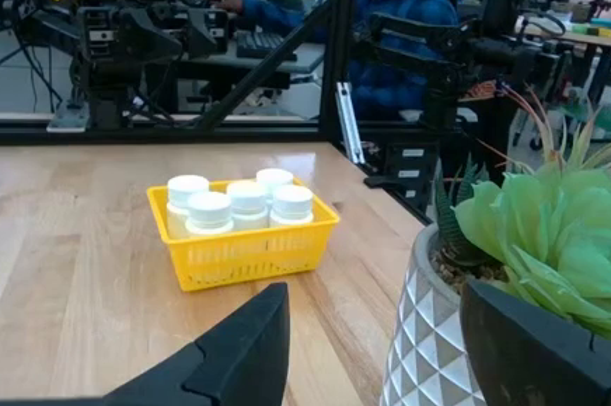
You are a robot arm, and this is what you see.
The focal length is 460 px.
- Does aligning the hand with the pill bottle at (x=209, y=220) involve moving right? Reply YES or NO.
- NO
- Does the TCP fall short of the pill bottle at (x=209, y=220) after 100mm along its heading? Reply YES or NO.
- YES
